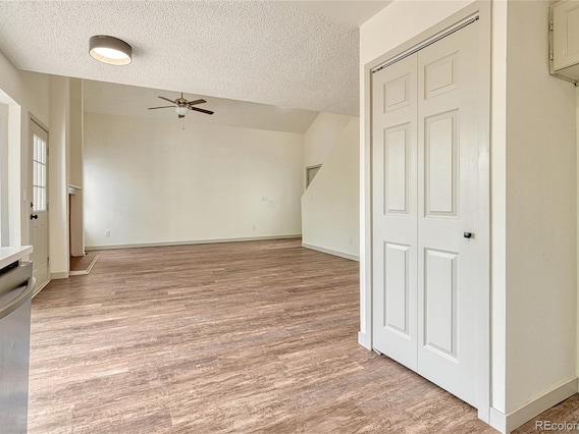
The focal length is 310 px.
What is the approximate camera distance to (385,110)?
207 cm

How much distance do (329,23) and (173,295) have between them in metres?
3.11

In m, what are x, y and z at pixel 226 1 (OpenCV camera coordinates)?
(-0.41, -1.39, 1.96)

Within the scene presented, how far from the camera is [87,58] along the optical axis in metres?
2.66

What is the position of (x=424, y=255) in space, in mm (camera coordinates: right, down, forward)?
(787, 224, 1836)

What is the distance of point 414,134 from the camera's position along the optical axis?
1.87 meters

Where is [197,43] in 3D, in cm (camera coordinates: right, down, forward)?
(-75, -140, 244)

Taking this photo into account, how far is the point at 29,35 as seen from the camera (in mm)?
2277

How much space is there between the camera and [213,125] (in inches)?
315

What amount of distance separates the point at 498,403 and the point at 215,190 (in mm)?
7350

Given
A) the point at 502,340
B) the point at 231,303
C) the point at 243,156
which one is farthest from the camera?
the point at 243,156

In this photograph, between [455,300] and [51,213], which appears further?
[51,213]

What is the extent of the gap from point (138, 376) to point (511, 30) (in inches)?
107

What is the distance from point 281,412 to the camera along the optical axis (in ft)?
5.17

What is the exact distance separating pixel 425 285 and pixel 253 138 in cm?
744

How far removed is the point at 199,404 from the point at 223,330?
97cm

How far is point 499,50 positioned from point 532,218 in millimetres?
806

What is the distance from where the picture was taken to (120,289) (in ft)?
12.2

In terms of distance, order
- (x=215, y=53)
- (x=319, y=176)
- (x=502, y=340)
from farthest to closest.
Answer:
(x=319, y=176) → (x=215, y=53) → (x=502, y=340)

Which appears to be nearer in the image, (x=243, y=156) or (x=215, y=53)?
(x=215, y=53)

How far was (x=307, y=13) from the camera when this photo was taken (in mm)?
2118

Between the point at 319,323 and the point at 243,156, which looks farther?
the point at 243,156

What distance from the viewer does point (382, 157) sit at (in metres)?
2.11
